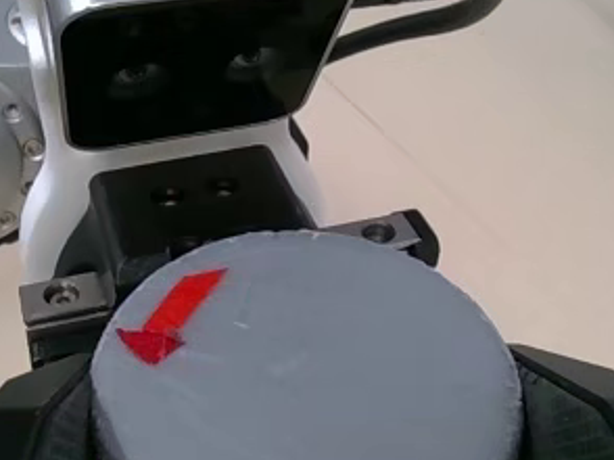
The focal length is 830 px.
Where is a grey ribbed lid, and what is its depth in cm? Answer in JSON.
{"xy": [318, 450], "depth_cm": 8.4}
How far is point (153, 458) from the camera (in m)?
0.083
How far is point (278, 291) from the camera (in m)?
0.103
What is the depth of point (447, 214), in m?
0.483
